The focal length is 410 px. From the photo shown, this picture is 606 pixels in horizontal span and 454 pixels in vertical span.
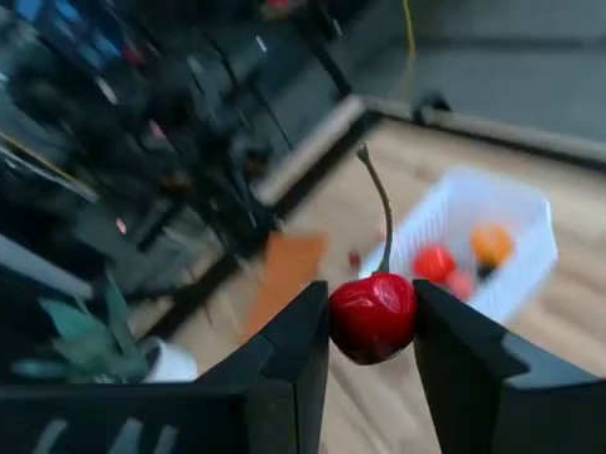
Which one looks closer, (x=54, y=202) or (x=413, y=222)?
(x=413, y=222)

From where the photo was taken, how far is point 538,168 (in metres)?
0.535

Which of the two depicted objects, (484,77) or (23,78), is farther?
(23,78)

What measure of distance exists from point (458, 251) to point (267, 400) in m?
0.527

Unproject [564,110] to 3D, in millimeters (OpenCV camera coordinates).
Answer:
(1162, -519, 1724)

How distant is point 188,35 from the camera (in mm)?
3359

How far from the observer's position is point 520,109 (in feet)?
6.253

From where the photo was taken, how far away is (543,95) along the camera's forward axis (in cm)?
186.5

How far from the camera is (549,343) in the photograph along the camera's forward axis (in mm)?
393

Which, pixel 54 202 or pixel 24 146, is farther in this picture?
pixel 54 202

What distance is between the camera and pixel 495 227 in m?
0.482

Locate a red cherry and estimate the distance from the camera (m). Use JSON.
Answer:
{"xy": [371, 314], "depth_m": 0.090}

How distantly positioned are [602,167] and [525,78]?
187.2 centimetres

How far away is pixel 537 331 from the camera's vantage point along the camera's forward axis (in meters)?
0.408

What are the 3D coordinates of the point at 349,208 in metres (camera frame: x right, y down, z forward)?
(0.085, -0.033, 0.743)

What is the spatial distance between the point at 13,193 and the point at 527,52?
3.745 meters

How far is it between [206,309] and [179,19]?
10.324ft

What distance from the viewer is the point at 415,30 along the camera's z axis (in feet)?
10.450
